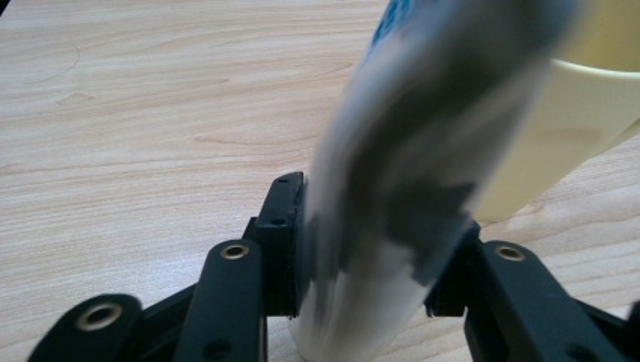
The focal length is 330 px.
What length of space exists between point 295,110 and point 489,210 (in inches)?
5.37

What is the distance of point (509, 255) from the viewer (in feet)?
0.237

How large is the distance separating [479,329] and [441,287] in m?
0.015

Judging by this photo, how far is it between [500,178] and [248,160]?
0.135 m

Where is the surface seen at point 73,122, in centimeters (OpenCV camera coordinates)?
(-15.9, -3.8, 21.0)

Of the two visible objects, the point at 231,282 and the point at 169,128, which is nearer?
the point at 231,282

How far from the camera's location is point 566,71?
0.094 meters

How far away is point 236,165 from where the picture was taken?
19.6cm

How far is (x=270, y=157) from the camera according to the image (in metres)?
0.201

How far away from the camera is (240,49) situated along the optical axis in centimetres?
26.9

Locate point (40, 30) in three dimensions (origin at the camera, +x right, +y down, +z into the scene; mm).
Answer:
(-232, -125, 270)

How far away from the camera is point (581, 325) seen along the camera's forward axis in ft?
0.169

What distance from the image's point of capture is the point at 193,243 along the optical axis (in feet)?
0.539

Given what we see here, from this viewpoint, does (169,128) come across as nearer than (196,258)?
No

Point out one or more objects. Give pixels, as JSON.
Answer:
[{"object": "blurred white tube", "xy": [408, 174]}]

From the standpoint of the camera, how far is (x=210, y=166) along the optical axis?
194 mm

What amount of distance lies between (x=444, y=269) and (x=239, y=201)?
0.125 m

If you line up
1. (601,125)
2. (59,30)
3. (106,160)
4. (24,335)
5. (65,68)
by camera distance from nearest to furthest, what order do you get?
(601,125)
(24,335)
(106,160)
(65,68)
(59,30)
